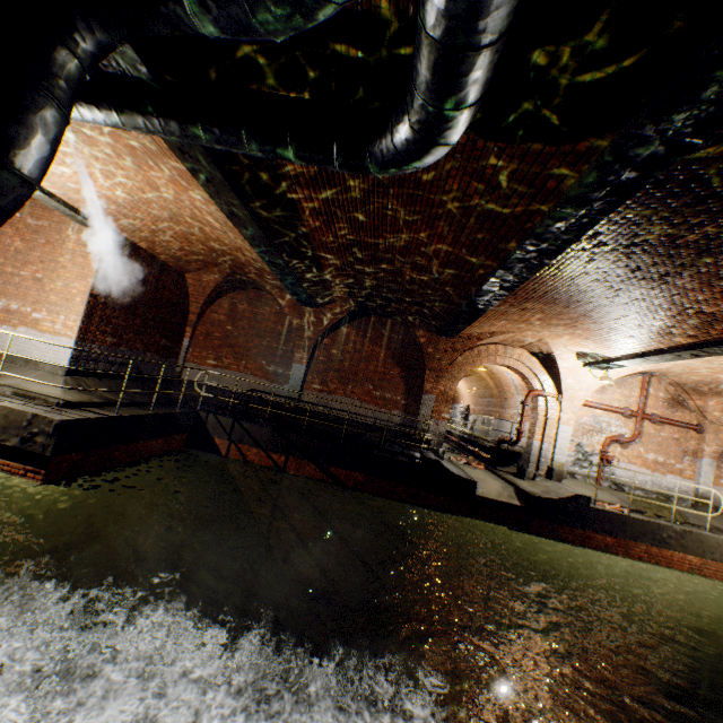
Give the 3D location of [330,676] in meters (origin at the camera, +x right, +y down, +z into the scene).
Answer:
(-0.75, 7.58, 8.71)

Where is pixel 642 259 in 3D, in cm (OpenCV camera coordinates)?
(440, -160, 567)

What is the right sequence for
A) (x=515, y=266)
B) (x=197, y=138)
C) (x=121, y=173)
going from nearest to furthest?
(x=197, y=138) < (x=515, y=266) < (x=121, y=173)

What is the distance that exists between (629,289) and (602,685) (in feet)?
35.5

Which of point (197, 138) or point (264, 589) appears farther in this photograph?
point (264, 589)

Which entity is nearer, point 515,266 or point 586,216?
point 586,216

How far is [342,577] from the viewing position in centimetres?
1094

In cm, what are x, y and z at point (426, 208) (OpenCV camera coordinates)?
(102, -240, 566)

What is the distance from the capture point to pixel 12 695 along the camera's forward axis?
6188 mm

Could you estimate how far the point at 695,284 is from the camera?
610cm

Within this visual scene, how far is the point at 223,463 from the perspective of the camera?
11.4 m

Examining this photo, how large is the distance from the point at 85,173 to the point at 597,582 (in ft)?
53.9

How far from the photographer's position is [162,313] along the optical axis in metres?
12.4

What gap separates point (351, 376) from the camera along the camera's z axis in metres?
13.8

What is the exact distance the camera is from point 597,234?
4895mm

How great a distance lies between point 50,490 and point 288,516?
20.8 feet

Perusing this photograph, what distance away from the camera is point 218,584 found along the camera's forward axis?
1054 centimetres

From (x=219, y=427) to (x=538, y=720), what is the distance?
37.2 feet

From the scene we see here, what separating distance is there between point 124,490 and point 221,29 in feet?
32.3

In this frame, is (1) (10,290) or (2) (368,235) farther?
(1) (10,290)

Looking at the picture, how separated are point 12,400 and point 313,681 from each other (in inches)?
353

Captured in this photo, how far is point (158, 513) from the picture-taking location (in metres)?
10.7

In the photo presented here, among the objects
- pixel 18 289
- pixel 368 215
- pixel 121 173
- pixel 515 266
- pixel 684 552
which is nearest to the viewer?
pixel 515 266
